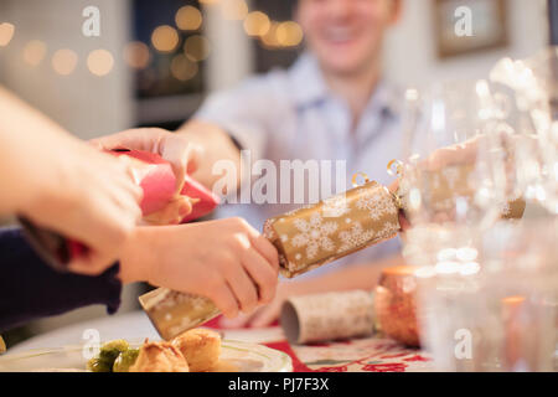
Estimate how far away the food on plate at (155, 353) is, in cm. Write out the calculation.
Edges: (90, 358), (220, 358)
Real size ≈ 8.9 cm
Size in pixels = 220 − 90 = 130 px
Focal length ≈ 550 px
Depth = focal length × real size / size in pixels = 550 × 8.9 / 130 = 37.7 cm
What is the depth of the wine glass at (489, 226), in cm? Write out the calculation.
Edges: (484, 80), (484, 372)
Real size ≈ 20.0 cm
Size in pixels = 372 − 80 = 292 px
Depth = focal length × real size / size in pixels = 550 × 20.0 / 292 = 37.7 cm
